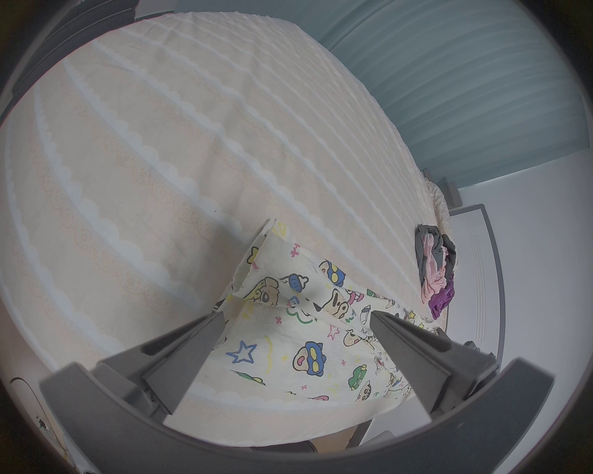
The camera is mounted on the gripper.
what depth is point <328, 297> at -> 155 mm
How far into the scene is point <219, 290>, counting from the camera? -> 135 mm
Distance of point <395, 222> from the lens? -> 408 mm
